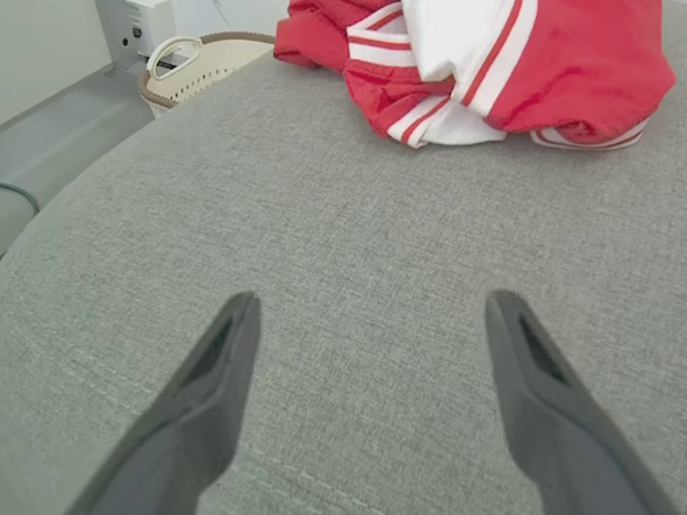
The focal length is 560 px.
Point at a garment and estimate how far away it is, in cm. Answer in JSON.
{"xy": [482, 27], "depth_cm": 22.9}
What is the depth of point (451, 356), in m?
0.183
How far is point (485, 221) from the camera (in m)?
0.216
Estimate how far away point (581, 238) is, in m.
0.207
